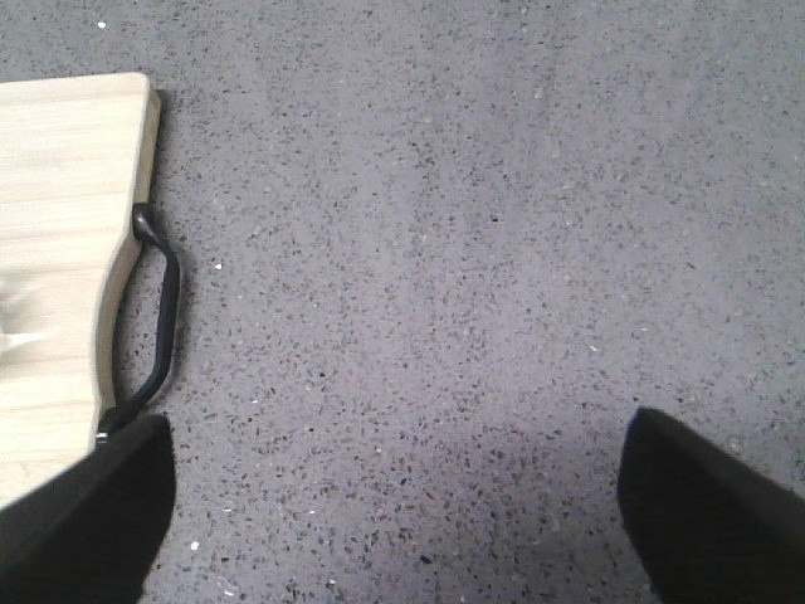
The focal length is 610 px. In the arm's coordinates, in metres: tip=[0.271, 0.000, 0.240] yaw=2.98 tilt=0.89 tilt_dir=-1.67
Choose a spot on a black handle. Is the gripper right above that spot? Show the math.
Black handle: pixel (110, 420)
Spot straight below the gripper: (437, 548)
Error right in the image ≈ -0.122 m
Error up in the image ≈ 0.047 m
Image right, in the arm's axes = (cos(yaw), sin(yaw)) = (cos(2.98), sin(2.98)) = (-0.987, 0.161)
Image up, in the arm's axes = (-sin(yaw), cos(yaw)) = (-0.161, -0.987)
Move = error right × image right + error up × image up = -0.122 × (-0.987, 0.161) + 0.047 × (-0.161, -0.987) = (0.113, -0.066) m
New position = tip + move = (0.271, 0.000) + (0.113, -0.066) = (0.384, -0.066) m
Distance to move = √(0.113² + (-0.066)²) = 0.131 m
Lined up (within 0.02 m)? 0.131 ≥ 0.02, so no
